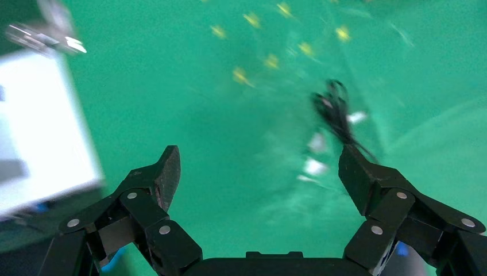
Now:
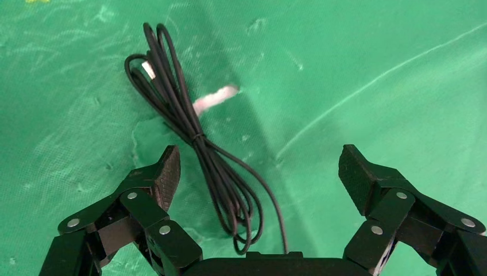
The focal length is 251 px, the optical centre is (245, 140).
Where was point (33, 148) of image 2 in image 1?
[252, 142]
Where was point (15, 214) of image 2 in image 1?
[240, 175]
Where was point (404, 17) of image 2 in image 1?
[441, 86]
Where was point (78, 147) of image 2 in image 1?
[273, 144]
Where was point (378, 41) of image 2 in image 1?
[426, 98]
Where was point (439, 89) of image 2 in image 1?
[464, 126]
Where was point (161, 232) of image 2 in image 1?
on the gripper
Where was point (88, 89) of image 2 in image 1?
[280, 116]
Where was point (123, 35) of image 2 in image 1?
[298, 91]
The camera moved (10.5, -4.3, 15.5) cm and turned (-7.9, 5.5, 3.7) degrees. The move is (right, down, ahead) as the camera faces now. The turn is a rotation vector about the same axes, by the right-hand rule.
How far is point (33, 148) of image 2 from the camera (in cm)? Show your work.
Same point in image 1: (252, 142)
Lens distortion: small
With the camera's turn undone = (252, 142) rotated by (7.9, -5.5, -3.7) degrees = (227, 107)
Shift in x = 227 - 33 = 194 px
Pixels from centre = 227 - 245 = -18 px
Depth = (focal length * move right - pixels from centre * move ahead) / shift = (251 * 10.5 - (-18) * 15.5) / 194 = (2635.5 - (-279)) / 194 = 2914.5 / 194 = 15.0 cm
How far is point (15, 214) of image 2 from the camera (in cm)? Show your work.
Same point in image 1: (240, 175)
Lens distortion: small
With the camera's turn undone = (240, 175) rotated by (7.9, -5.5, -3.7) degrees = (217, 141)
Shift in x = 217 - 15 = 202 px
Pixels from centre = 217 - 245 = -28 px
Depth = (focal length * move right - pixels from centre * move ahead) / shift = (251 * 10.5 - (-28) * 15.5) / 202 = (2635.5 - (-434)) / 202 = 3069.5 / 202 = 15.2 cm
